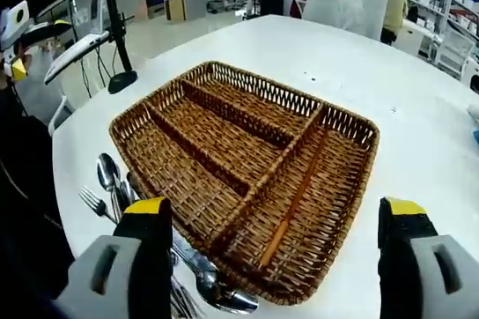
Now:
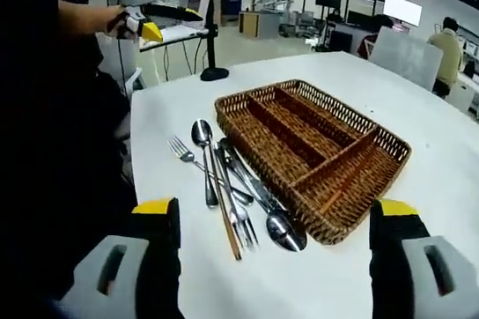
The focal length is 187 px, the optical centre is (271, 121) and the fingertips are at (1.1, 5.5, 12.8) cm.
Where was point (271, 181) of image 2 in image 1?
[190, 230]
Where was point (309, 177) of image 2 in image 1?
[238, 214]
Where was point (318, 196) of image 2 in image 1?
[256, 235]
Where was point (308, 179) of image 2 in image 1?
[237, 217]
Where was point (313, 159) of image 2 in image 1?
[238, 184]
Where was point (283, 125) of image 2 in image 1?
[186, 140]
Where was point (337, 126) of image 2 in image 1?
[265, 118]
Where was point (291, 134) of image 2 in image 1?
[198, 151]
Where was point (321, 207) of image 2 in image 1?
[265, 252]
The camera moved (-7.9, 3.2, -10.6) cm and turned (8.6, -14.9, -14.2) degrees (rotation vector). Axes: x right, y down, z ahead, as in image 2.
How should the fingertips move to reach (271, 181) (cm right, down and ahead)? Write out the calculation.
Same point in image 1: (190, 230)
Lens distortion: too large to triangulate
Estimated depth ~ 26.4 cm
Right of the camera ~ 0.1 cm
Down from the camera ~ 8.9 cm
From the fingertips = (right, down, depth) - fingertips = (0.1, 8.9, 26.4) - (1.1, 5.5, 12.8) = (-1.0, 3.4, 13.6) cm
Would the fingertips close on that exact spot? no
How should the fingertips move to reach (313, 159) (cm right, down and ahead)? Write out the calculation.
Same point in image 1: (238, 184)
Lens distortion: small
Without the rotation = (238, 184) rotated by (-8.6, 14.9, 14.2) degrees = (268, 211)
Shift in y = 211 - 159 = 52 px
Pixels from centre = 211 - 121 = 90 px
Depth = (focal length * move down - pixels from centre * move ahead) / shift = (187 * 3.2 - 90 * (-10.6)) / 52 = (598.4 - (-954)) / 52 = 1552.4 / 52 = 29.9 cm
Right of the camera ~ 7.1 cm
Down from the camera ~ 6.3 cm
From the fingertips = (right, down, depth) - fingertips = (7.1, 6.3, 29.9) - (1.1, 5.5, 12.8) = (6.0, 0.8, 17.1) cm
Would the fingertips close on that exact spot? no
